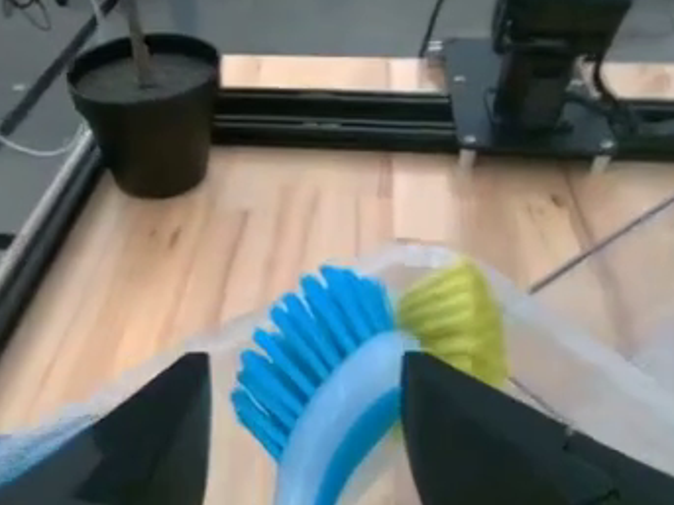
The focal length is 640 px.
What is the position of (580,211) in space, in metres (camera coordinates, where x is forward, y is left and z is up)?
(0.515, -0.183, 0.031)

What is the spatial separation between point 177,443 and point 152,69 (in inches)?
18.36

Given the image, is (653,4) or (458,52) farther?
(653,4)

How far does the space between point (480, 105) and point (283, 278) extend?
0.844ft

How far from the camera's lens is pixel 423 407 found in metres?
0.095

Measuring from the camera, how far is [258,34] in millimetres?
2787

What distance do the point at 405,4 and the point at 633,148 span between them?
272.6cm

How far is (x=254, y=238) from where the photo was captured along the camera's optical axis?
1.560 ft

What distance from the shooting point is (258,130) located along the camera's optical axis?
56.2cm

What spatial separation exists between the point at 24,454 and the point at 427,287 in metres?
0.137

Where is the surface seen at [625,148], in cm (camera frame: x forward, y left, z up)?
(55.7, -23.3, 8.5)

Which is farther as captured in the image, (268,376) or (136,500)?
(268,376)

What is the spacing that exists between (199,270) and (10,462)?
28.2cm

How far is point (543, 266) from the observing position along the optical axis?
466 millimetres

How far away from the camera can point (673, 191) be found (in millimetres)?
535

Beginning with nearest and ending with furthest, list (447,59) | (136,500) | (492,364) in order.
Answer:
(136,500) → (492,364) → (447,59)

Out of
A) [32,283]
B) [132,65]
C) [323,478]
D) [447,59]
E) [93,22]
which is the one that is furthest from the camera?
[93,22]

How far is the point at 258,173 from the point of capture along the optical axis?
1.767 ft

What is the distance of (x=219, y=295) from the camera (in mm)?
431

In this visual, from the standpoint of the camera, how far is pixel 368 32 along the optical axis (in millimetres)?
2833

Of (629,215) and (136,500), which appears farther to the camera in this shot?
(629,215)

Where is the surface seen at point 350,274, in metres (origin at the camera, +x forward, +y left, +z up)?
(0.212, -0.004, -0.007)

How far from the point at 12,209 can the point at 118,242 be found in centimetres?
160.9
